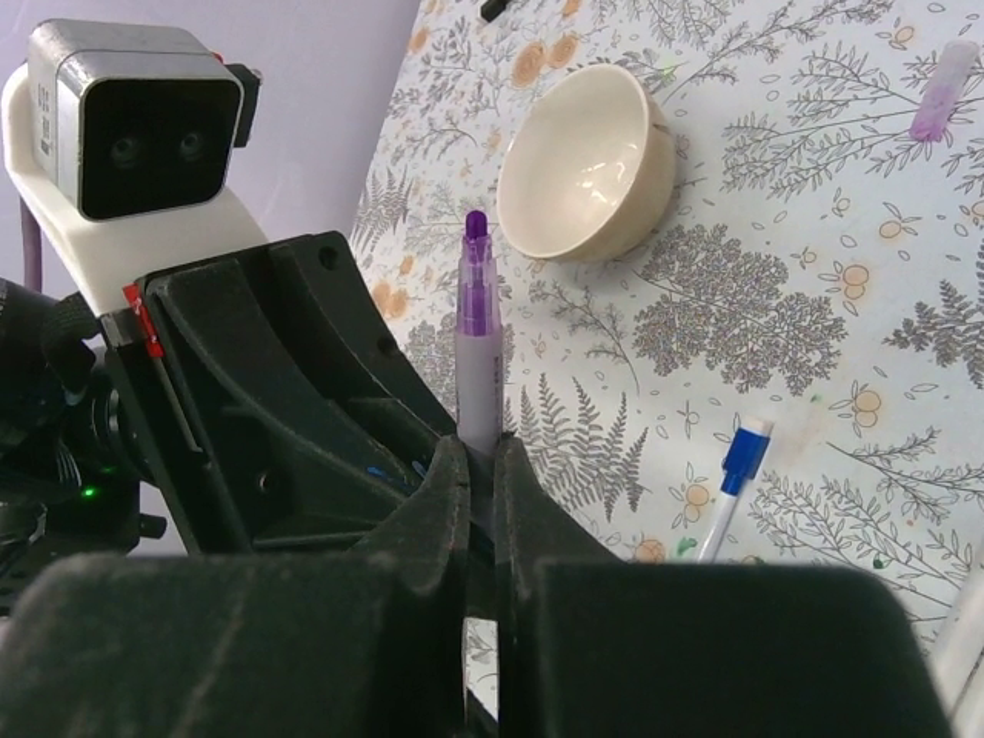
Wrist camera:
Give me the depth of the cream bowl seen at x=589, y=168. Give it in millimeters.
about 394 mm
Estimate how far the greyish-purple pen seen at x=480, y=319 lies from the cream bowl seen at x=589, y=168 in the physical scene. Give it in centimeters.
about 30.1 cm
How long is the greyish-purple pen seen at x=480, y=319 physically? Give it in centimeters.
about 5.9 cm
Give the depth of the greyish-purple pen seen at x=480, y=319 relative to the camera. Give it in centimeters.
about 12.7 cm
